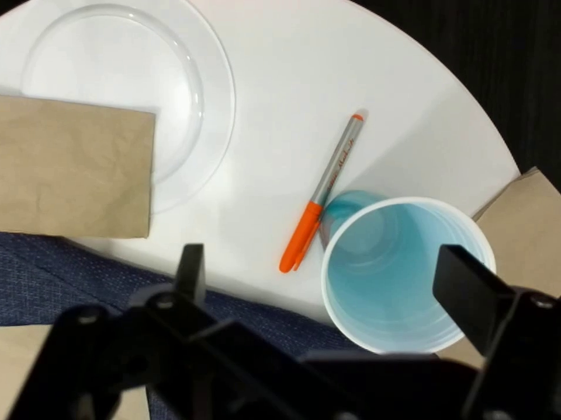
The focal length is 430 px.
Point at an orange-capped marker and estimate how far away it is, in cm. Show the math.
Location: (322, 193)
Edges: (285, 273), (361, 115)
Span in the image = sqrt((361 - 285)^2 + (273 - 115)^2) = 175 px
Real span: about 14.2 cm
Depth = focal length * real span / span in the image = 430 * 14.2 / 175 = 34.9 cm
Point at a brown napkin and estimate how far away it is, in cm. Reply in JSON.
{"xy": [542, 233], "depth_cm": 37.0}
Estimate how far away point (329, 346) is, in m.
0.37
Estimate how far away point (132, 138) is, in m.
0.34
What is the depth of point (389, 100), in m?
0.34
